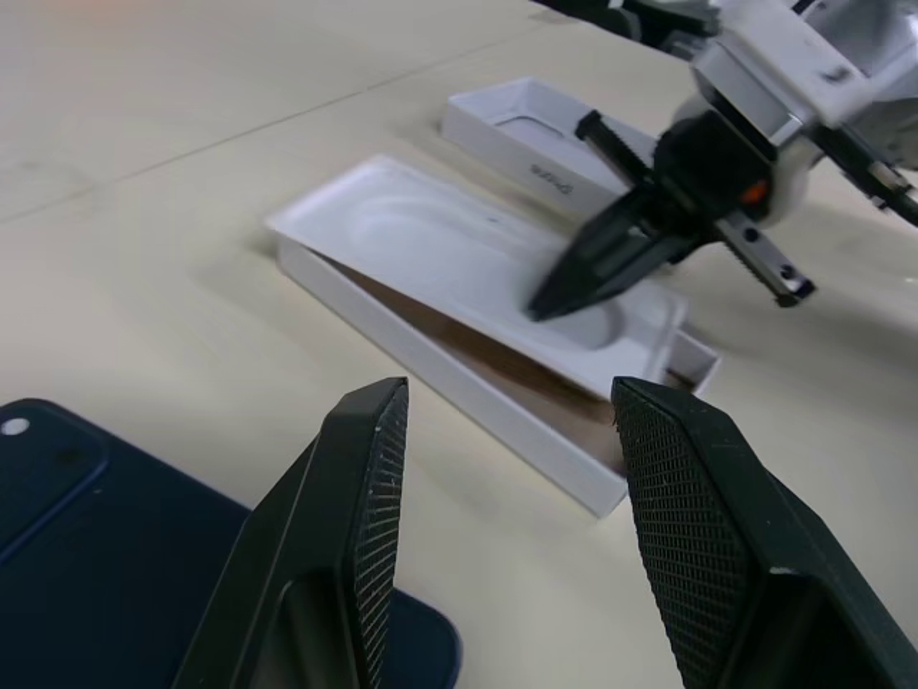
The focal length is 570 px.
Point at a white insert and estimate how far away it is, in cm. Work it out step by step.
Position in the image: (448, 250)
Endpoints: (321, 188), (668, 361)
Apparent size = √((668 − 321)² + (361 − 188)²) = 388 px
Physical size ≈ 18.1 cm
Depth = focal length × physical size / apparent size = 570 × 18.1 / 388 = 26.6 cm
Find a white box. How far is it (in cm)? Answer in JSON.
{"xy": [531, 122], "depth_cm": 39.9}
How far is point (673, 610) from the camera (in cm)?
7.6
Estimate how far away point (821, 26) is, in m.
0.196
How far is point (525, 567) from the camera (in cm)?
17.5
